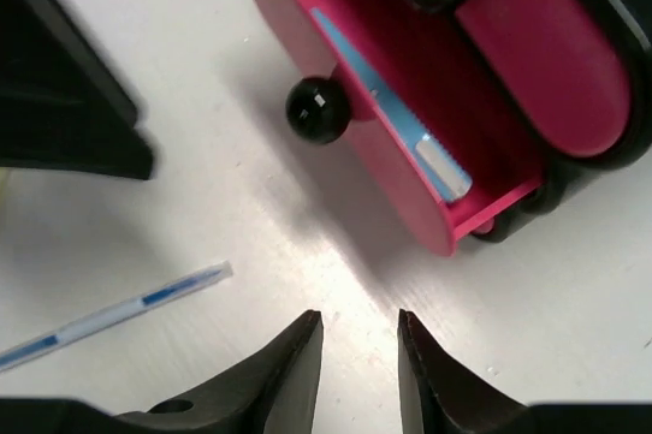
How far is the stubby light blue marker near (449,179) from where the fingertips are? Answer: Approximately 104 mm.
Estimate the straight-line distance from the gripper tips to the light blue pen near (96,322). Answer: Approximately 196 mm.
